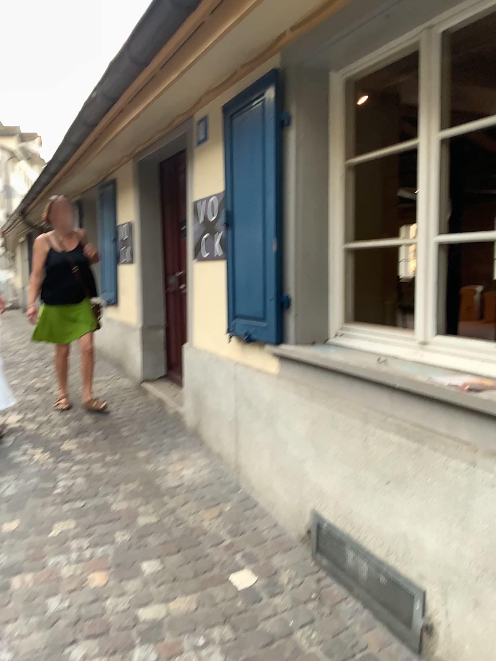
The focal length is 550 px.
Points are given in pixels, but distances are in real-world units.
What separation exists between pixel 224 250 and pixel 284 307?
2.58 feet

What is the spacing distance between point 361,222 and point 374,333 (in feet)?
2.02

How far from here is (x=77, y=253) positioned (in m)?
4.32

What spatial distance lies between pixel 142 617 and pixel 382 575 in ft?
2.99

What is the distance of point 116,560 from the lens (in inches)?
96.0

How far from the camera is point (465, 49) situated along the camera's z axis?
2.96 meters

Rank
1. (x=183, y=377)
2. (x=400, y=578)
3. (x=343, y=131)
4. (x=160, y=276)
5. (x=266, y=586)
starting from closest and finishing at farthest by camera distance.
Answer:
(x=400, y=578) → (x=266, y=586) → (x=343, y=131) → (x=183, y=377) → (x=160, y=276)

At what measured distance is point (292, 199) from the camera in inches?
98.0

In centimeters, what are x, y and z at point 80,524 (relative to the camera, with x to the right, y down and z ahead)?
(-84, 97, 273)

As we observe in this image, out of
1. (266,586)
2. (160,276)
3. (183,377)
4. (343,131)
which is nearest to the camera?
(266,586)

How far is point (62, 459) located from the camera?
3498mm

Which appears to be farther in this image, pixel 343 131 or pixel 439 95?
pixel 343 131

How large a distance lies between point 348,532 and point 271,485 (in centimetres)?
64

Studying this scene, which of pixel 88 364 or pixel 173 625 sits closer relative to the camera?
pixel 173 625

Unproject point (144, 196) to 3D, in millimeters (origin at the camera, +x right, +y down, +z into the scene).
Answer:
(-917, -1163, 4848)

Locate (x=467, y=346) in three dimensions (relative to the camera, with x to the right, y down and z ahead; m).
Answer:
(0.79, 0.06, 2.00)

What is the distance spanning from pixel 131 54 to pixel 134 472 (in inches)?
94.1

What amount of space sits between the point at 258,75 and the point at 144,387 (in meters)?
3.02

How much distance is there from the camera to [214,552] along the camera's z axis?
8.20 ft

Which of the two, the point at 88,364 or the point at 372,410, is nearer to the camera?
the point at 372,410

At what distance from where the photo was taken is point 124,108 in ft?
12.0

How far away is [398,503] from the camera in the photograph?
6.17 ft

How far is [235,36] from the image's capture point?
238cm
